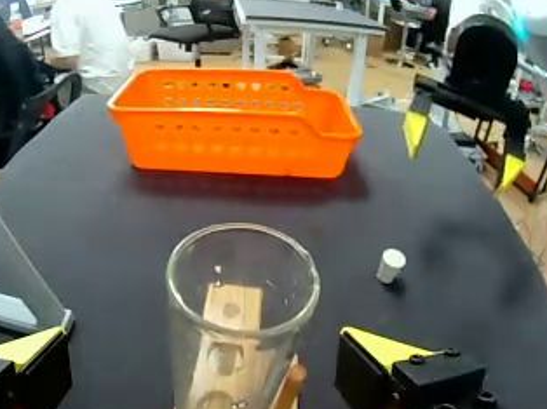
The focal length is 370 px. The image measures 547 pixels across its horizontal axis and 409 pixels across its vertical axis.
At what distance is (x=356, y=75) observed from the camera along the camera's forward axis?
1.835 metres

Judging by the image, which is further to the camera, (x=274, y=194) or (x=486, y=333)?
(x=274, y=194)

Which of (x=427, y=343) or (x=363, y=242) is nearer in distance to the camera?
(x=427, y=343)

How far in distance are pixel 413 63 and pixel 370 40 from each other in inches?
25.15

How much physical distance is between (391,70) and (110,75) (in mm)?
3159

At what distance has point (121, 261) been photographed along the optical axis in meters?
0.313

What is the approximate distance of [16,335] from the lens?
0.757ft

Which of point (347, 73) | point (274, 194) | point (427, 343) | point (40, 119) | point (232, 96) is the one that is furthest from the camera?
point (347, 73)

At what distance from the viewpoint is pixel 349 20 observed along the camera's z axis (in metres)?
1.674

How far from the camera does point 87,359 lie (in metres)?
0.231

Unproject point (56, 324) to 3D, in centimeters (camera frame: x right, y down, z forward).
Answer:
(-15.9, 9.3, 23.3)

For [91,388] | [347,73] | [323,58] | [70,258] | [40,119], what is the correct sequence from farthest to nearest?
[323,58]
[347,73]
[40,119]
[70,258]
[91,388]

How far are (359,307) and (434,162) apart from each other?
31.7cm

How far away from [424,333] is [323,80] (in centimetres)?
317.2

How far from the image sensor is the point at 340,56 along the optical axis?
4059 mm

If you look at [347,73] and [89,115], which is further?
[347,73]

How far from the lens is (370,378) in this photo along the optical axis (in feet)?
0.274

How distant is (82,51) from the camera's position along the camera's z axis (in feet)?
4.683

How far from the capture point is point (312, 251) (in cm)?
35.4

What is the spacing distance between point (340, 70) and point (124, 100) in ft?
11.407

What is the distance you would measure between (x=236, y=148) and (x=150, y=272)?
0.177 metres

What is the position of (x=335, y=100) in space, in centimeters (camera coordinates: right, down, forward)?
(9.0, -14.4, 50.1)

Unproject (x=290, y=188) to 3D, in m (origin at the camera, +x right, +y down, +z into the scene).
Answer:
(0.020, -0.018, 0.433)
